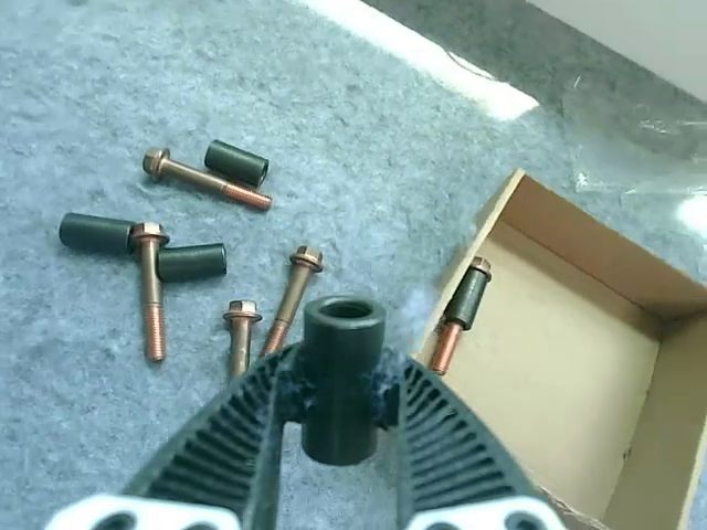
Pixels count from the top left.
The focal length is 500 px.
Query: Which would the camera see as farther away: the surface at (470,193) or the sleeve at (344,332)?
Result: surface at (470,193)
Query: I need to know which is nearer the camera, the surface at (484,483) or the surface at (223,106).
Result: surface at (484,483)
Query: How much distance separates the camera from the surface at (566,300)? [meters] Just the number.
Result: 0.32
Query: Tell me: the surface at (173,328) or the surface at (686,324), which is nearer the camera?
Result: surface at (173,328)
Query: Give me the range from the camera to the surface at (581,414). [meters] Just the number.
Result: 0.30
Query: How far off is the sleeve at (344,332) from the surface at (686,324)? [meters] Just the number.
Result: 0.29
